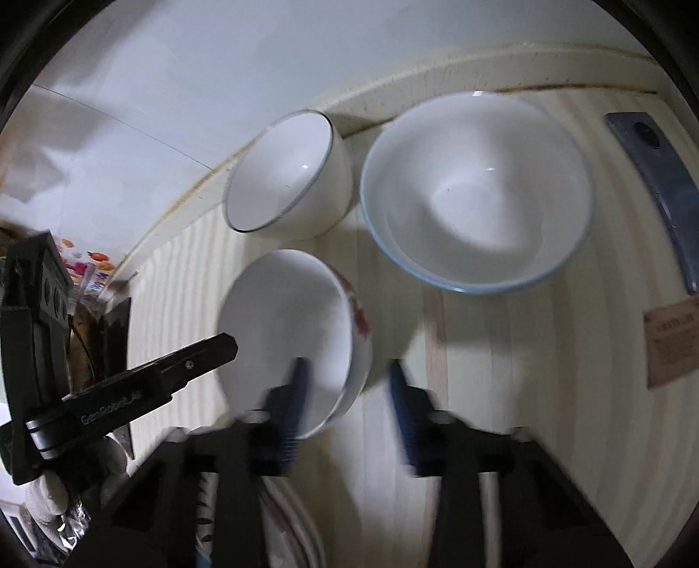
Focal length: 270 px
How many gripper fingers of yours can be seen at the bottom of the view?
Two

Let me know the depth of the spot at (227, 344). A rough figure will do. Answer in a sentence.
The range from the camera to the spot at (227, 344) is 16 cm.

The spot at (365, 99) is how far from the camera? A rough figure will do. Answer in a sentence.
In camera coordinates, the spot at (365, 99) has a depth of 19 cm.

What is the depth value of the spot at (476, 188)? A rough figure will do. Answer in a sentence.
The estimated depth of the spot at (476, 188) from the camera is 16 cm.

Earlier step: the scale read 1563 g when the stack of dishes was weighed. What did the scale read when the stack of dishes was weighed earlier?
The scale read 1563 g.

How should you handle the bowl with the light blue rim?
Grip it gently by the rim and keep it steady, as it could chip or break if knocked or dropped.

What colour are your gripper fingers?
Black

